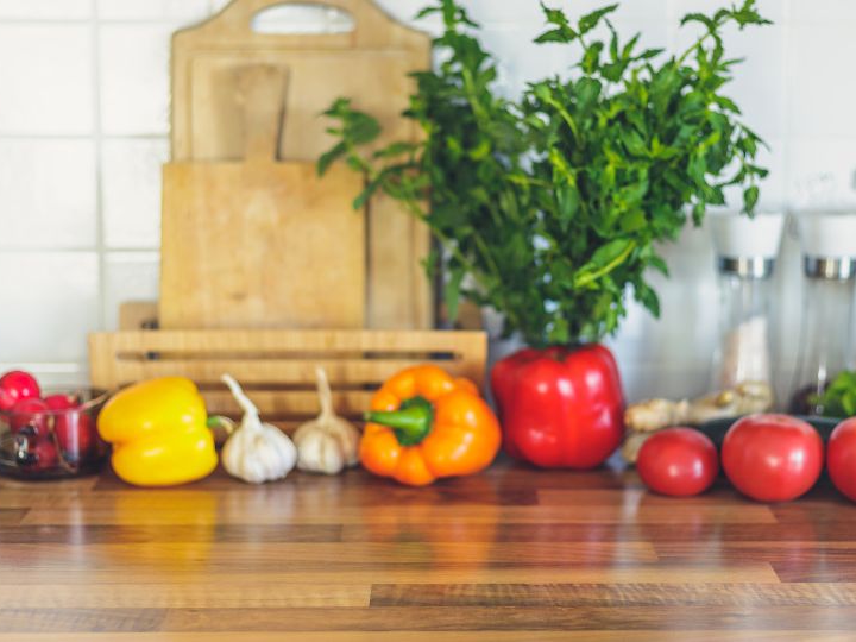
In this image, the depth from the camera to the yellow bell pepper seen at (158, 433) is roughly 115.0 cm.
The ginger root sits 121.6 cm from the camera.
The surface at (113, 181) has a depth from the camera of 127.3 cm.
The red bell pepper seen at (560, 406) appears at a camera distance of 118.3 cm.
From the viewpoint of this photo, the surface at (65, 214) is 127.7 cm away.
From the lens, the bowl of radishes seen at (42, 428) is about 115.3 cm away.
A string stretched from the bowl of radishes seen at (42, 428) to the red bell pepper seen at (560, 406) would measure 32.2 cm.
